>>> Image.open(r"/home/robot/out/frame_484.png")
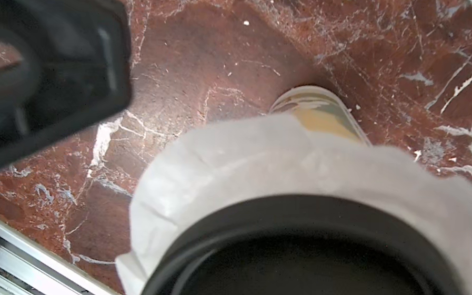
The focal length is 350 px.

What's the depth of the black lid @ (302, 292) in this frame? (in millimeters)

63

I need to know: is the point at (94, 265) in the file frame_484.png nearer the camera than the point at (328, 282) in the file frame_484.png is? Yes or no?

No

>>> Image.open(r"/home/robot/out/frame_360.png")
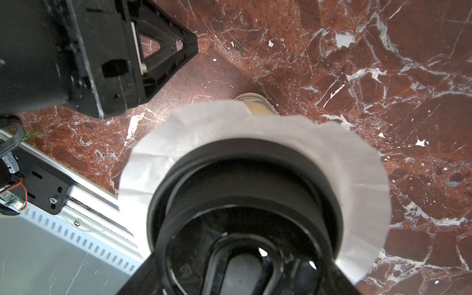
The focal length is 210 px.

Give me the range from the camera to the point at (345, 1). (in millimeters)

204

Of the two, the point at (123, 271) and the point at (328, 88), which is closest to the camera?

point at (328, 88)

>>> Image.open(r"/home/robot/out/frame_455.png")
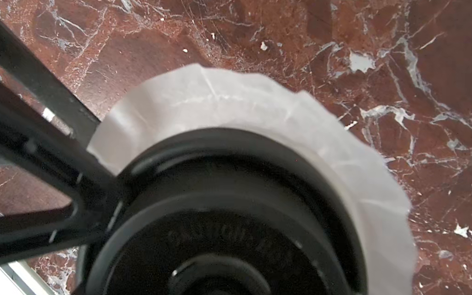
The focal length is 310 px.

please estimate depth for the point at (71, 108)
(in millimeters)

115

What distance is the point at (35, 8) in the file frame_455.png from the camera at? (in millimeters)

243

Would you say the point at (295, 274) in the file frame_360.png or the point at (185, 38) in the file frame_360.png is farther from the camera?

point at (185, 38) in the file frame_360.png

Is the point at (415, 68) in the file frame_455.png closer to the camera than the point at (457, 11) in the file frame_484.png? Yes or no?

No

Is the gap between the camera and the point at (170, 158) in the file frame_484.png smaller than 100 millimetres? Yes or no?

Yes

